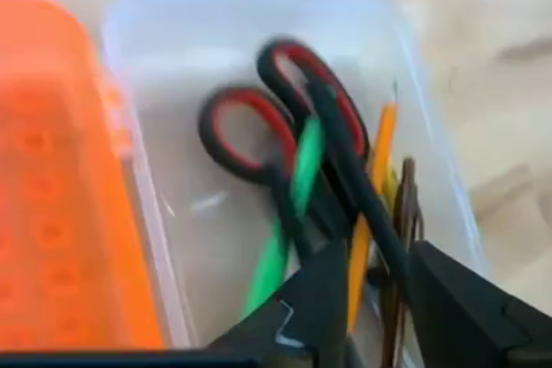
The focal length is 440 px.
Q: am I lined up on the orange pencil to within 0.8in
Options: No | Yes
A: No
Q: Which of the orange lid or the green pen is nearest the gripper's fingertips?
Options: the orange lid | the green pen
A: the green pen
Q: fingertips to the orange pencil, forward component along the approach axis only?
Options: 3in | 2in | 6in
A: 3in
